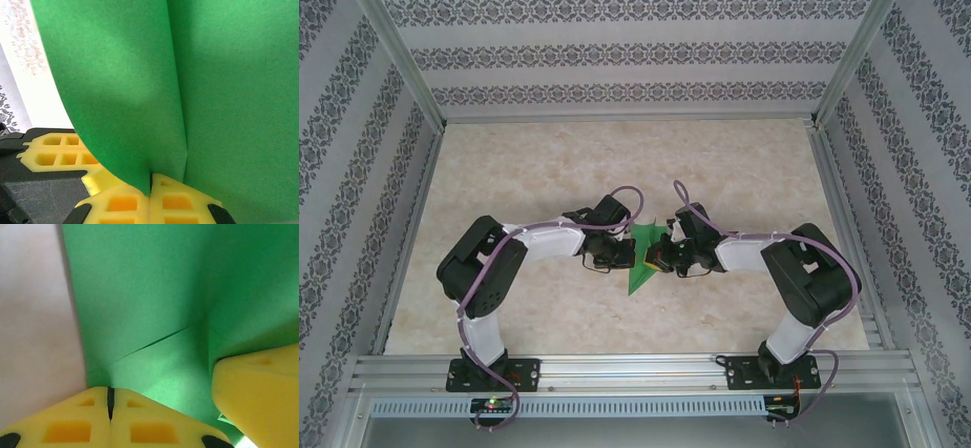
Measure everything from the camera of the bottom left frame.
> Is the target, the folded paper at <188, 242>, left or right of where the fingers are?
right
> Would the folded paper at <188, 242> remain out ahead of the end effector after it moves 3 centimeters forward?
no
